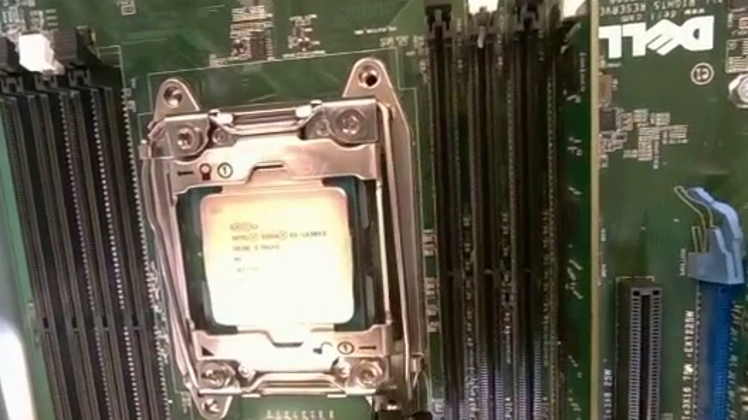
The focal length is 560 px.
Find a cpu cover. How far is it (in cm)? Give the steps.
Pixel: (379, 244)
Opposite edges: (269, 107), (299, 395)
Span in the image = sqrt((299 - 269)**2 + (395 - 107)**2) = 290 px
True span ~ 8.2 cm
Depth = focal length * true span / span in the image = 560 * 8.2 / 290 = 15.8 cm
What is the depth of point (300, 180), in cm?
15.0
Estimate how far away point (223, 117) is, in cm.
15.2
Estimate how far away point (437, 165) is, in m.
0.149
